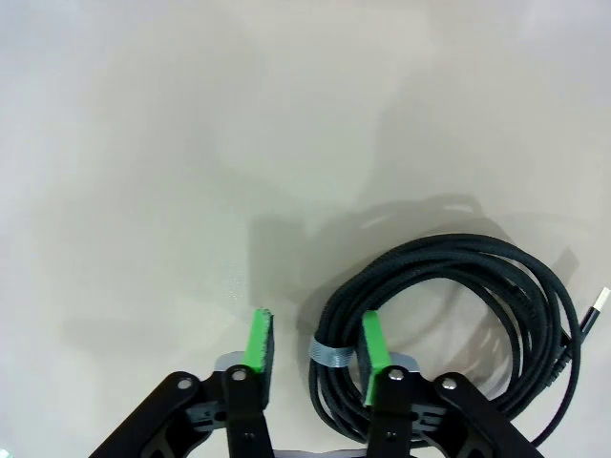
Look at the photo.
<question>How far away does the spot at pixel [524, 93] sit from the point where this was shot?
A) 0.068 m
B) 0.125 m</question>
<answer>B</answer>
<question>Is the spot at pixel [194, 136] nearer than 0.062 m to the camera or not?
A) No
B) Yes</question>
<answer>A</answer>
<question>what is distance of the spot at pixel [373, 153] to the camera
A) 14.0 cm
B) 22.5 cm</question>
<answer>A</answer>
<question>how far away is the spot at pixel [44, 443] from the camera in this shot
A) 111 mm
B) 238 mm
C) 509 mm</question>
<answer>B</answer>
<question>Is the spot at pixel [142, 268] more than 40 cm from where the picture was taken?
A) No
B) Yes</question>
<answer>A</answer>
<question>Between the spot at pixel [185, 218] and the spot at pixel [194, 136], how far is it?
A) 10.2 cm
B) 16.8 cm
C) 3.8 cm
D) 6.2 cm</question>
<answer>C</answer>
